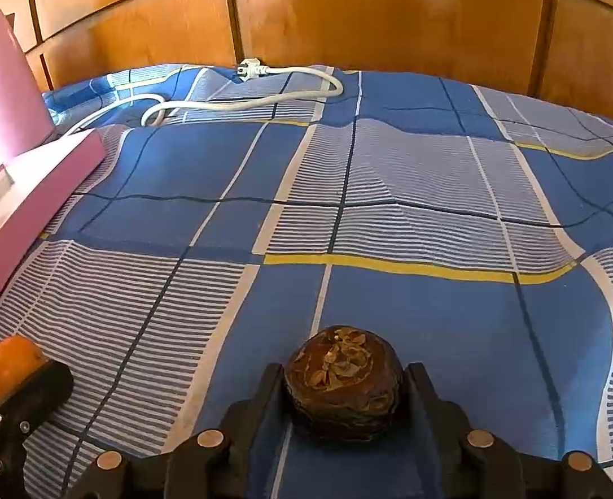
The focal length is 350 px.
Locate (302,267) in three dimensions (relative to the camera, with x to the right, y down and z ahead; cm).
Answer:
(-0.2, 0.9, 16.6)

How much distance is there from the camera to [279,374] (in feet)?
0.36

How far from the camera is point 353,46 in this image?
0.38 m

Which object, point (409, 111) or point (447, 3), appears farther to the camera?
point (447, 3)

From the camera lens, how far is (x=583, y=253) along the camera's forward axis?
0.15m

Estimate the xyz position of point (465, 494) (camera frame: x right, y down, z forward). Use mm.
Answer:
(32, 51, 53)

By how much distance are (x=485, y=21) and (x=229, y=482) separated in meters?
0.47

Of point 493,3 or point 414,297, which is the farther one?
point 493,3

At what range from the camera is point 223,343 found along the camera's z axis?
0.449ft

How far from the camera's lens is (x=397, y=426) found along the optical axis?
104mm

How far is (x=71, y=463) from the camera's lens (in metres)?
0.10

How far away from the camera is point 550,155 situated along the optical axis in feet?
0.77

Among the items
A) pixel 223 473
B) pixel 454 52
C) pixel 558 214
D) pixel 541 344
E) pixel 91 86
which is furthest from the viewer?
pixel 91 86

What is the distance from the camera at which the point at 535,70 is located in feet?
1.10

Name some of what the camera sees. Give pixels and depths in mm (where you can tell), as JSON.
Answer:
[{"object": "orange", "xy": [10, 374]}, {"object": "dark brown wrinkled fruit", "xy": [344, 391], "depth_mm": 97}]

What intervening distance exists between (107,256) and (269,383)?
143mm

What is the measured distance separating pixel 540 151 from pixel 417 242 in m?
0.18

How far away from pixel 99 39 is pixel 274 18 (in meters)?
0.29
